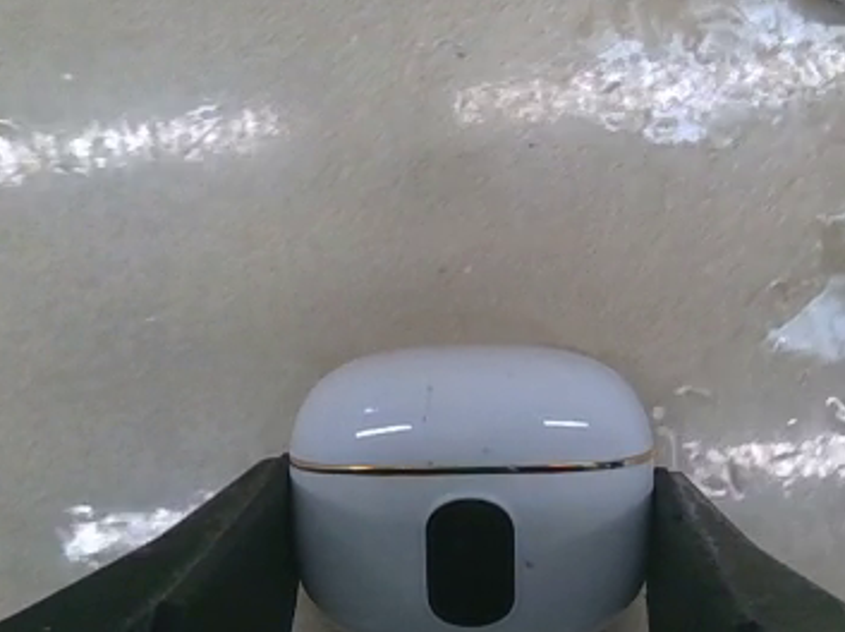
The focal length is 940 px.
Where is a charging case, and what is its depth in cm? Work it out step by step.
Pixel: (470, 479)
Opposite edges: (293, 499), (649, 499)
Span in the image = 649 - 293 = 356 px
True span ~ 4.9 cm
Depth = focal length * true span / span in the image = 940 * 4.9 / 356 = 12.9 cm
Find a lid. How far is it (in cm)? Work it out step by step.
Pixel: (448, 408)
Opposite edges: (299, 412), (642, 407)
Span in the image = sqrt((642 - 299)**2 + (412 - 407)**2) = 343 px
True span ~ 4.8 cm
Depth = focal length * true span / span in the image = 940 * 4.8 / 343 = 13.2 cm
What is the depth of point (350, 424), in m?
0.126
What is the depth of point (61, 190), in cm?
14.9
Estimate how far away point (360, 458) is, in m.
0.125
